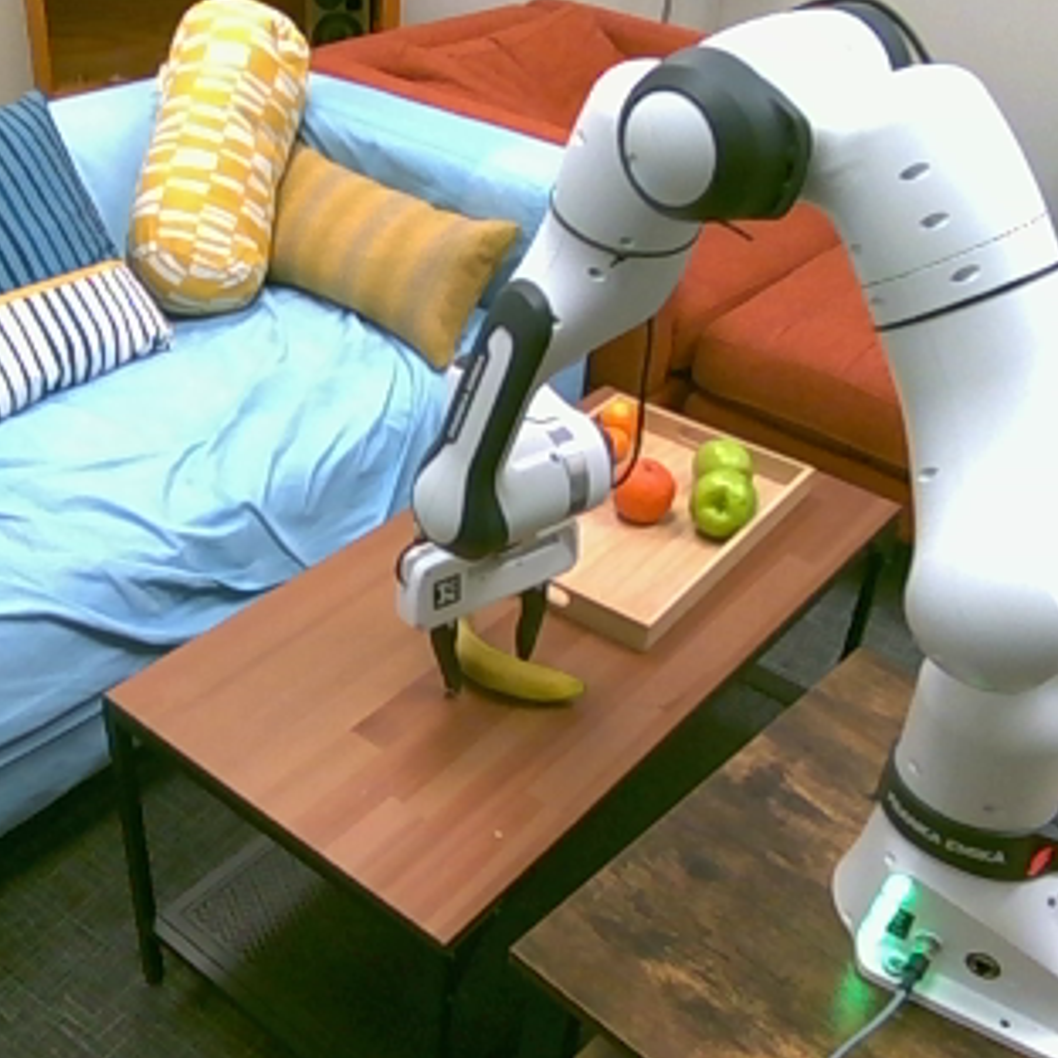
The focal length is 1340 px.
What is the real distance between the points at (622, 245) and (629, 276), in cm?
2.5
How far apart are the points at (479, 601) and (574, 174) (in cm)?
46.3
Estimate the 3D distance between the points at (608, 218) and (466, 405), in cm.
19.1
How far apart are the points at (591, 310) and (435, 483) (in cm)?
20.5
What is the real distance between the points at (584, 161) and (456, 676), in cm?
55.8
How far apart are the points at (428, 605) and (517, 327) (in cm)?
34.2
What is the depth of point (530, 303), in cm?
99.1
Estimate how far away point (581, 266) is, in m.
0.974
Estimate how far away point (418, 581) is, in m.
1.240
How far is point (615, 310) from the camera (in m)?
0.985
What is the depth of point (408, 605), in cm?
125.8
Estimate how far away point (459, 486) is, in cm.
108.5
